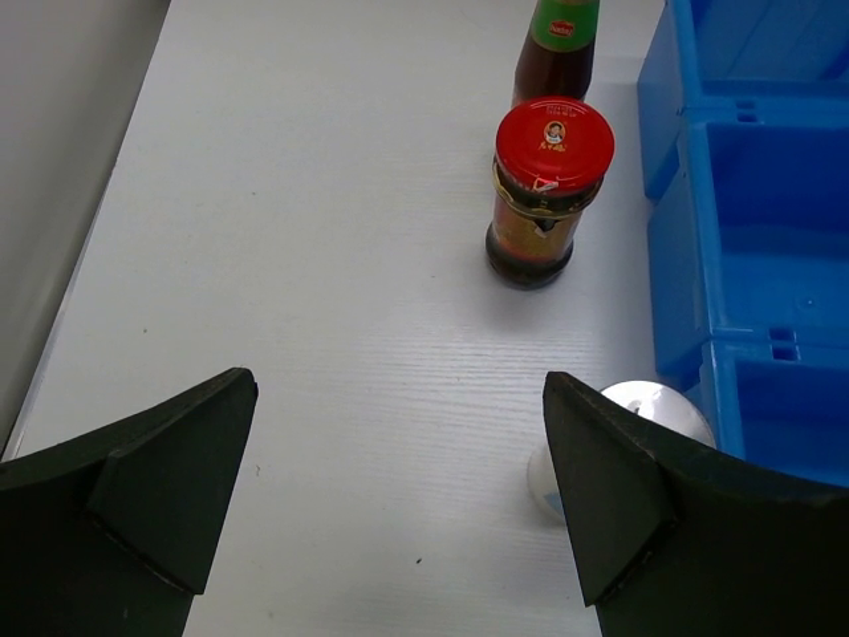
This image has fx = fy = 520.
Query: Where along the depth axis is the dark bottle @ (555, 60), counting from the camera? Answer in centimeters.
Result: About 33.2 cm from the camera.
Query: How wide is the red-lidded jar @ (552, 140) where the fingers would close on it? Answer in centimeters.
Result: 5.7 cm or so.
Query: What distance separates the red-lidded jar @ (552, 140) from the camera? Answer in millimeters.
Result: 289 mm.
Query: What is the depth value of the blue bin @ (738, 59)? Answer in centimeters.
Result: It's about 44.0 cm away.
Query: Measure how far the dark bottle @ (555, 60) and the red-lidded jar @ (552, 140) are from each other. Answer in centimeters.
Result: Somewhere around 8.0 cm.
